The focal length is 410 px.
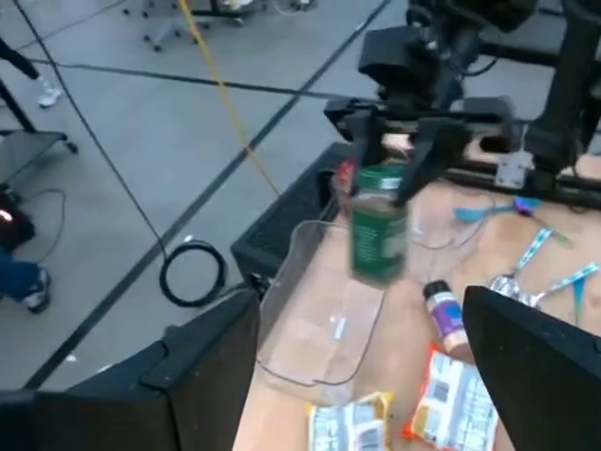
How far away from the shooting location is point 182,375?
2.51 inches

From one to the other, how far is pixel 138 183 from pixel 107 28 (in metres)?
3.213

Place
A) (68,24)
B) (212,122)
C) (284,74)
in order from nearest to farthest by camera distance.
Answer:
(212,122), (284,74), (68,24)

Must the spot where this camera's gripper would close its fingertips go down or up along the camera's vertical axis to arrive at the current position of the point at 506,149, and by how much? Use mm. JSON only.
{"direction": "up", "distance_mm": 84}

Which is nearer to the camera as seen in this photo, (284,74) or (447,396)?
(447,396)

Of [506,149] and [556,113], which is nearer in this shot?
[506,149]

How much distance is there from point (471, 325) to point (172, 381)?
0.074 metres

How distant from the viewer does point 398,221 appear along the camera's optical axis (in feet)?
1.147

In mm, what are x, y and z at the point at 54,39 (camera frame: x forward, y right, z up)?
(4657, -2740, 2074)

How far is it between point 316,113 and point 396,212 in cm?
260.8

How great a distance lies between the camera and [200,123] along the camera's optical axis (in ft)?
9.696

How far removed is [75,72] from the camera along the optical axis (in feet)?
12.945

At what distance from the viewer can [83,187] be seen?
257.4 centimetres

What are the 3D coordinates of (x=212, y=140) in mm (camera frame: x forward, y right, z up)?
(2767, -590, 567)

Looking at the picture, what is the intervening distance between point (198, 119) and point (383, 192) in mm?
2883

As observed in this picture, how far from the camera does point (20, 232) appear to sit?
224.8cm

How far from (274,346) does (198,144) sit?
7.625 feet

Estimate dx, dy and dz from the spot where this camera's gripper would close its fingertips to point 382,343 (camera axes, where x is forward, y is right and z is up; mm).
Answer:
(501, 109, -160)

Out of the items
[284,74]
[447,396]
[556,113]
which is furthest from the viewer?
[284,74]

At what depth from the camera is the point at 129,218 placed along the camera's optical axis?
90.03 inches

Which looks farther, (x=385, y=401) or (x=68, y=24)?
(x=68, y=24)

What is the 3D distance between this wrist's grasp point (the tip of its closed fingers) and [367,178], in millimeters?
250

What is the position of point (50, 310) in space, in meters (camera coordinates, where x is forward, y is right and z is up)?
(1.890, -1.136, -0.386)

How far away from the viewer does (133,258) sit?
2.055 meters

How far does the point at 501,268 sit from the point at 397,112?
433 millimetres

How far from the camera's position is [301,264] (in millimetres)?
716

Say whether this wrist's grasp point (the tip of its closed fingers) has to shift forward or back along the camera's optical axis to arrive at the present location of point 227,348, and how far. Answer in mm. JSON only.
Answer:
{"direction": "back", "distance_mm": 27}
